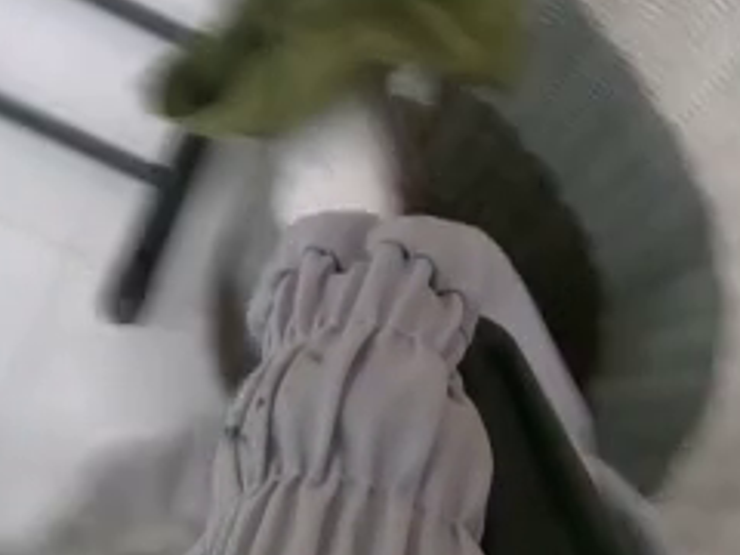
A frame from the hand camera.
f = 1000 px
Prompt: Which one's nearer, pixel column 738, row 29 or pixel column 433, row 26?
1. pixel column 433, row 26 2. pixel column 738, row 29
Response: 1.

Prompt: What's the camera-distance offset of pixel column 205, row 146 beyond pixel column 661, row 282?
1. 3.5 in 2. 11.1 in 3. 6.3 in 4. 2.0 in
Response: 3.

Prompt: How far away from the viewer does pixel column 180, row 23 sit?
1. 38.9 in 2. 22.7 in
Response: 1.

Prompt: Distance, pixel column 124, row 340 to pixel column 180, row 23?
1. 2.2 in 2. 7.0 in 3. 4.0 in 4. 12.5 in
Response: 4.

Prompt: how far pixel column 661, row 282 from pixel column 29, row 238
1. 21.2 in 2. 4.4 in 3. 9.6 in
Response: 1.

Prompt: Let me know the depth of pixel column 29, row 238.
1. 9.3 in 2. 67.4 in 3. 34.8 in 4. 18.0 in
Response: 3.

Prompt: Find the depth of pixel column 124, row 340.
1. 7.0 in 2. 12.0 in 3. 20.5 in 4. 35.1 in
Response: 4.

Prompt: how far pixel column 738, row 29 from pixel column 205, row 146
1. 6.5 in 2. 18.9 in 3. 3.8 in 4. 11.1 in
Response: 2.

